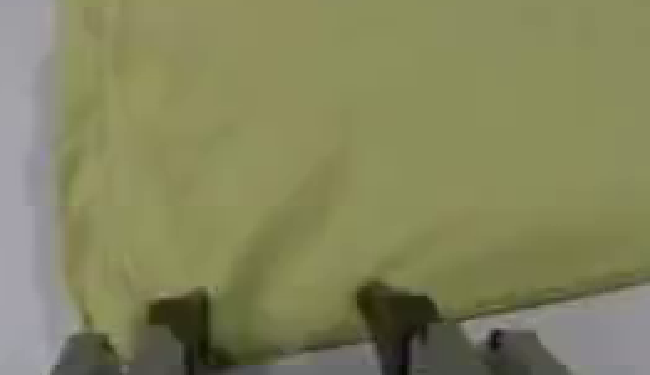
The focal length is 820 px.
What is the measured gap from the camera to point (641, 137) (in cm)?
31.0

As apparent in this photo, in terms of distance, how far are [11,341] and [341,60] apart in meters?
0.183

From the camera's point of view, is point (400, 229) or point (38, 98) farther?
point (38, 98)

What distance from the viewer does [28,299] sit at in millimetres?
251

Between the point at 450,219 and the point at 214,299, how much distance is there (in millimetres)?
83

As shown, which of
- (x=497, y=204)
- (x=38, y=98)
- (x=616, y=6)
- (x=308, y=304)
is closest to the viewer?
(x=308, y=304)

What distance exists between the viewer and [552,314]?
0.251m

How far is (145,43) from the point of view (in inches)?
14.30

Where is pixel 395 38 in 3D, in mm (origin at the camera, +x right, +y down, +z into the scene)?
(31, -67, 370)

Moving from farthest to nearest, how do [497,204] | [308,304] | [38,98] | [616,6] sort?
[616,6] > [38,98] > [497,204] > [308,304]

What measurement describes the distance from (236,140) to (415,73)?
0.286ft

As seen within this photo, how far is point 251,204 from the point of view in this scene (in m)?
0.277

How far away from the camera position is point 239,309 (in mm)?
244

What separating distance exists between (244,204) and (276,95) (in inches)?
2.78

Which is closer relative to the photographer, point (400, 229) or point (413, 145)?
point (400, 229)

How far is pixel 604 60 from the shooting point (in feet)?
1.157

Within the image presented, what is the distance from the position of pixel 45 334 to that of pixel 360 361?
3.64 inches

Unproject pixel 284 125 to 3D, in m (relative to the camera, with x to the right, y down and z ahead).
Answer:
(-0.016, -0.024, 0.315)

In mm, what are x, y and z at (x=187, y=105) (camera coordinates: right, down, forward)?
(-56, -33, 326)

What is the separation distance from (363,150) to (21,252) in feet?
0.414

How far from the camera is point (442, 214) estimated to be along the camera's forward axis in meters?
0.277

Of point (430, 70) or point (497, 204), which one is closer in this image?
point (497, 204)

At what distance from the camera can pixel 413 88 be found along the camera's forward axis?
1.110 feet
